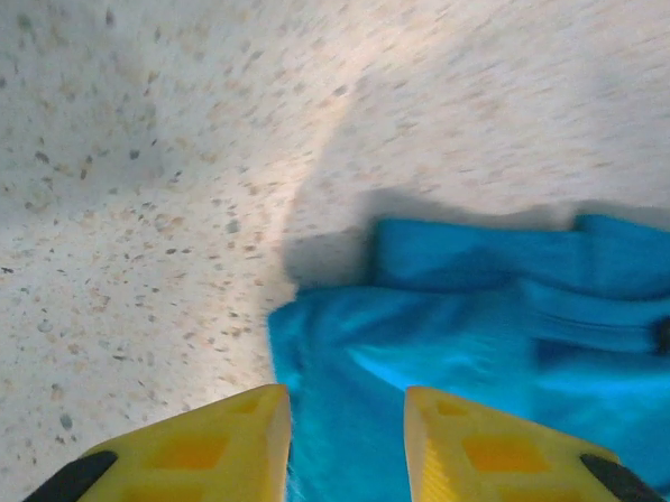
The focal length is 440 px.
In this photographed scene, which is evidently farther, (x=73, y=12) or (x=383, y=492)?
(x=383, y=492)

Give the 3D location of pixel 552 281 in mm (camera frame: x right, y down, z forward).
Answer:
(92, 13, 182)

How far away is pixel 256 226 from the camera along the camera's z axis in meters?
0.157

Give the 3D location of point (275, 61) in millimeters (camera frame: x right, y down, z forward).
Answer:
(-20, -65, 149)

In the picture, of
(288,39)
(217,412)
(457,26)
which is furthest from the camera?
(457,26)

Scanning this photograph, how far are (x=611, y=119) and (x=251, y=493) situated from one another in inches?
8.81

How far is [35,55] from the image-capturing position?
0.127 metres

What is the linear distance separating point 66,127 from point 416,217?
12.6 centimetres

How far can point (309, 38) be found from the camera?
0.499ft

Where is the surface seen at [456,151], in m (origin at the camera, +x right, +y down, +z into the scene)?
(0.050, -0.041, 0.179)

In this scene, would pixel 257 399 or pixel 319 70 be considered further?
pixel 319 70

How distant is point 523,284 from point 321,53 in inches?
4.61

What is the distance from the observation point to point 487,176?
18.6 cm

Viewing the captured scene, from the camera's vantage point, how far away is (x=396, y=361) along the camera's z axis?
147mm

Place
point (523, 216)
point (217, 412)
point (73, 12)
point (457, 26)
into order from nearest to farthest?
point (217, 412) < point (73, 12) < point (457, 26) < point (523, 216)

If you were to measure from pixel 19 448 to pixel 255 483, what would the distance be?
0.124 meters

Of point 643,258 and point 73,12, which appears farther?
point 643,258

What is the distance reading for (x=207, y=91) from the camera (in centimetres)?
14.4

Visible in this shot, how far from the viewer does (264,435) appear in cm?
7.0

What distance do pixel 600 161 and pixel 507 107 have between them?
0.202 feet

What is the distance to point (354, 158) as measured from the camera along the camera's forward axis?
16.4 cm

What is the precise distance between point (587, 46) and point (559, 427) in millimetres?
168

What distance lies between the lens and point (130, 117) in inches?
5.42
